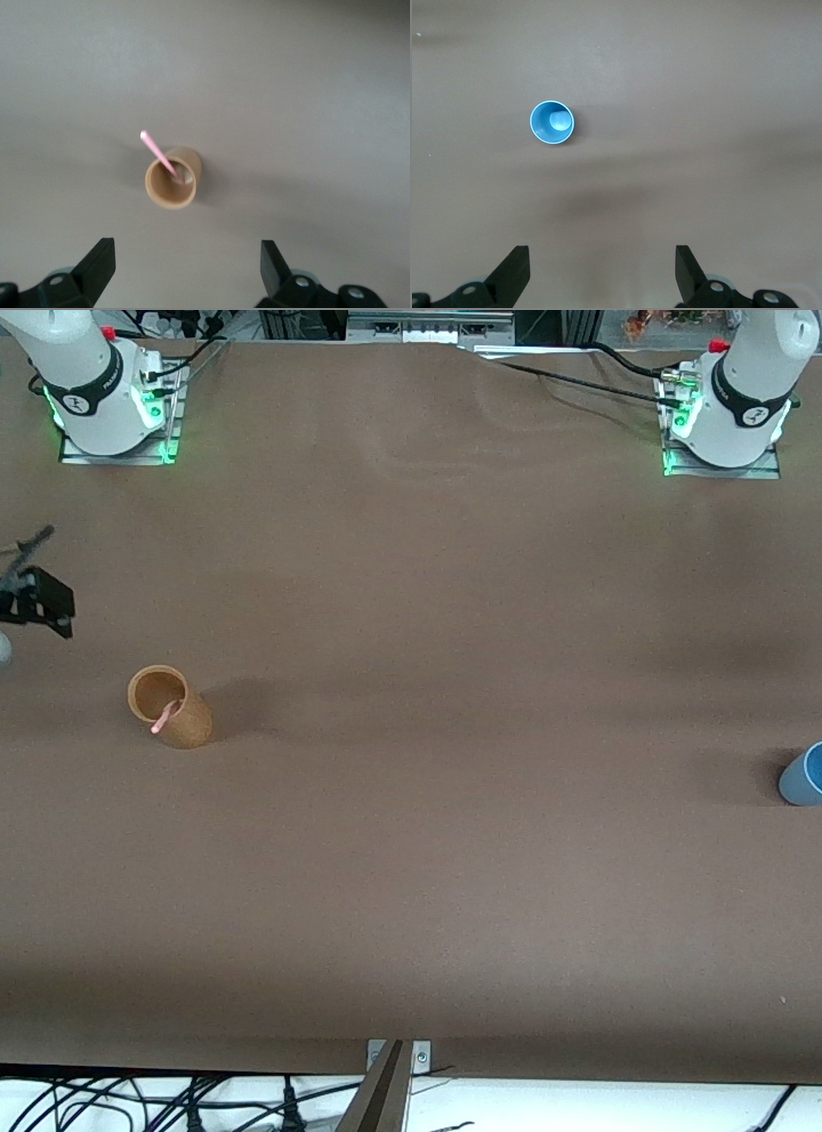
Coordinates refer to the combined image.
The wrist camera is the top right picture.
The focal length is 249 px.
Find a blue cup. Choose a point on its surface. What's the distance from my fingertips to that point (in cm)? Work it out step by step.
Where the fingertips would meet: pixel (603, 250), depth ≈ 16.4 cm
Blue cup: pixel (551, 122), depth ≈ 54.4 cm
Forward = object depth - fingertip depth = 54.4 - 16.4 = 38.0 cm
Right of the fingertips ≈ -13.6 cm
Down from the fingertips ≈ -13.6 cm
Total distance = √(forward² + right² + down²) = √(38.0² + (-13.6)² + (-13.6)²) = 42.6 cm
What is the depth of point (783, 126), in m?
0.593
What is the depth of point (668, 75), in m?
0.544
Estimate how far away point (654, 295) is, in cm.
67.1
